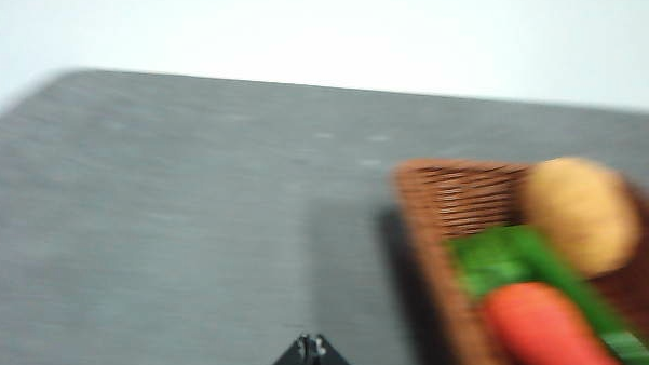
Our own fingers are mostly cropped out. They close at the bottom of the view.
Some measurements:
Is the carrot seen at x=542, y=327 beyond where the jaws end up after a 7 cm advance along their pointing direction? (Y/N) Y
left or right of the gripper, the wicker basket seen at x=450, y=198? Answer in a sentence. Horizontally, the wicker basket seen at x=450, y=198 is offset from the gripper to the right.
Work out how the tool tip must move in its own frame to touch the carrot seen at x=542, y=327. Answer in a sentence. In the end effector's own frame, reaching the carrot seen at x=542, y=327 takes a move of 11.9 cm right, 5.4 cm down and 11.0 cm forward.
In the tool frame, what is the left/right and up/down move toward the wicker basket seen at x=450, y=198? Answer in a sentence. To line the gripper up with the wicker basket seen at x=450, y=198 in its own frame, it should move 11.0 cm right and 2.4 cm down.
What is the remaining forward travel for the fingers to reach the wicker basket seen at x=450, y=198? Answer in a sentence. The gripper's remaining advance to be level with the wicker basket seen at x=450, y=198 is 26.5 cm.
